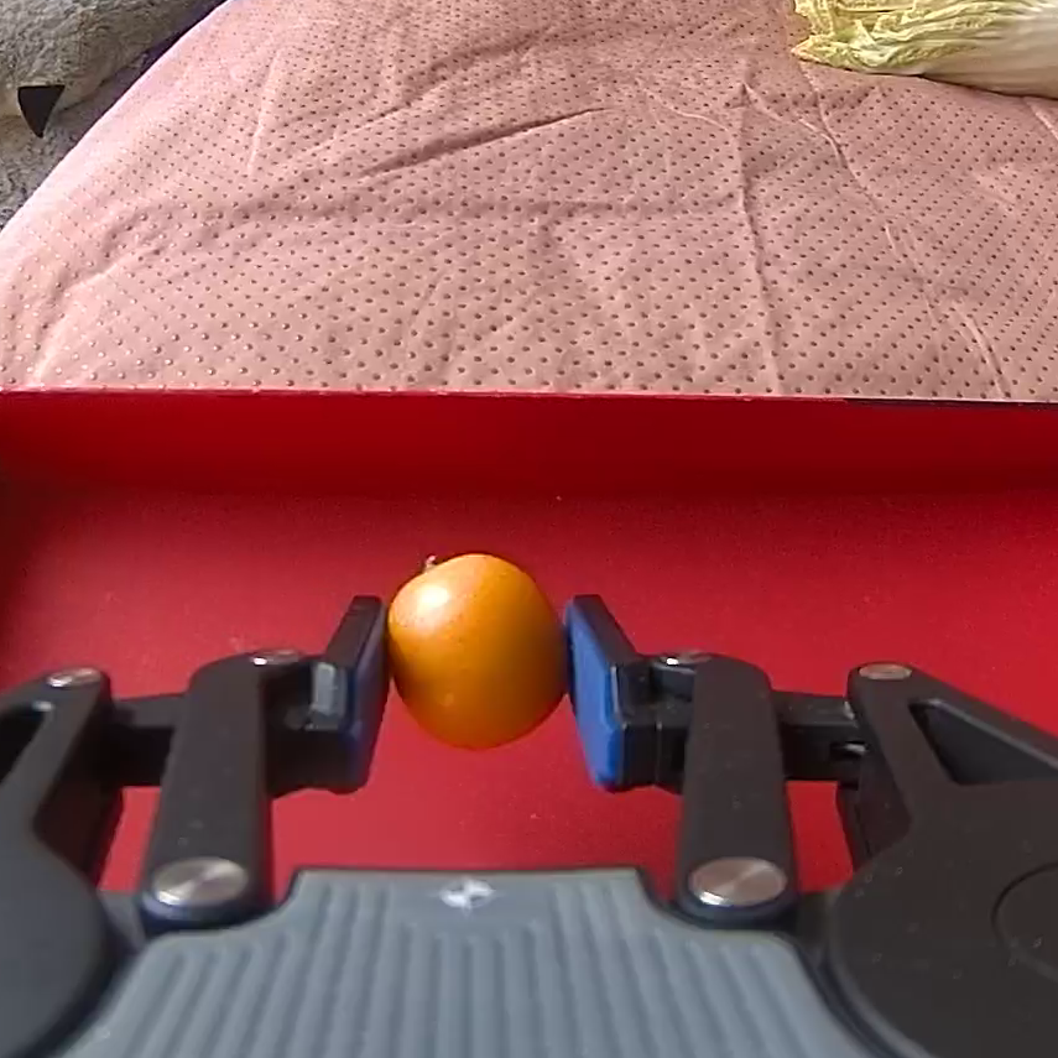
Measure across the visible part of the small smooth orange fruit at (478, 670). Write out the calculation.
True size ≈ 3.2 cm
Edge pixels: (469, 553), (484, 749)
Size in the image = √((484 - 469)² + (749 - 553)²) = 197 px
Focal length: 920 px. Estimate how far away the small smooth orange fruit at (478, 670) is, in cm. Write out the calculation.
Distance = focal length × true size / size in the image = 920 × 3.2 / 197 = 14.9 cm
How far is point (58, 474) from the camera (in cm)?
23.6
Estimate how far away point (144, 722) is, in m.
0.094
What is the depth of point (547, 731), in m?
0.194
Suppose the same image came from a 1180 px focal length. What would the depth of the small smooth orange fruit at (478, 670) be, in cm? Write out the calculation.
Distance = focal length × true size / size in the image = 1180 × 3.2 / 197 = 19.2 cm
